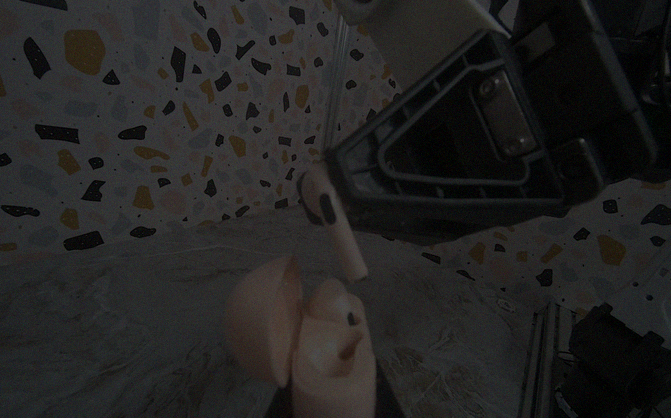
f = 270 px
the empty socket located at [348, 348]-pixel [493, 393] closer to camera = The empty socket located at [348, 348].
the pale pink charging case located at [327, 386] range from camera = 2.3in.
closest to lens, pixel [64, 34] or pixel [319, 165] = Pixel [319, 165].
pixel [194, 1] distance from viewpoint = 21.9in.
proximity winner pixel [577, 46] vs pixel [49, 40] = Pixel [577, 46].
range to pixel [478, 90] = 3.9in.
